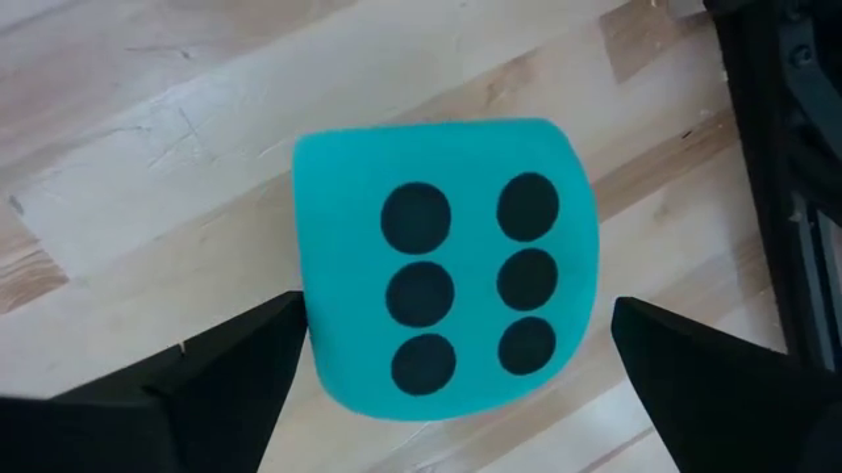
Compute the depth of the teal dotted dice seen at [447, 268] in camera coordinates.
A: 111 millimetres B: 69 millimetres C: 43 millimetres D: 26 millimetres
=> A
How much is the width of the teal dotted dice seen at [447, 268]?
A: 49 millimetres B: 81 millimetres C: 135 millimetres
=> B
